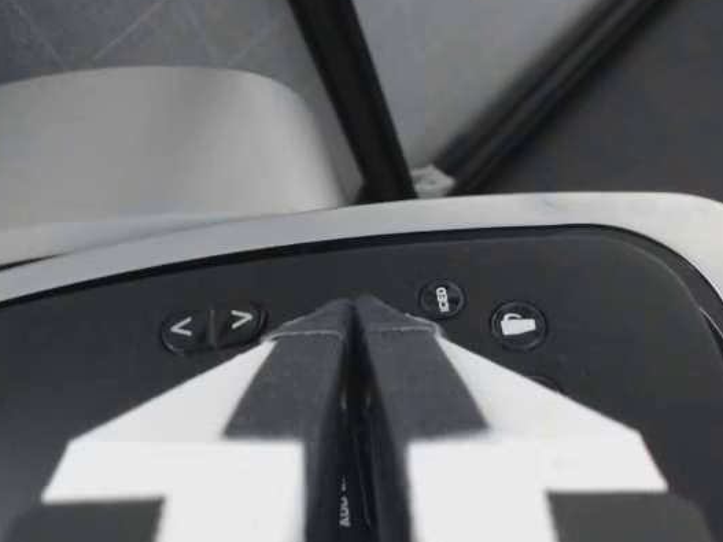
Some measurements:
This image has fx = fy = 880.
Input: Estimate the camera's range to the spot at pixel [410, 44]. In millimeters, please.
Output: about 441 millimeters
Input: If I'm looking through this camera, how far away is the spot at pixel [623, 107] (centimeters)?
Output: about 53.6 centimeters
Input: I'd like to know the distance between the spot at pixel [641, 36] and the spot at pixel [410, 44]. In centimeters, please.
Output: about 19.4 centimeters
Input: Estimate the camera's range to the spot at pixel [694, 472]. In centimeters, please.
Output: about 15.7 centimeters
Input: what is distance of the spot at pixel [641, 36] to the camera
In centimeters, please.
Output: about 55.6 centimeters
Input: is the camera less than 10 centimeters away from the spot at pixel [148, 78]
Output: no
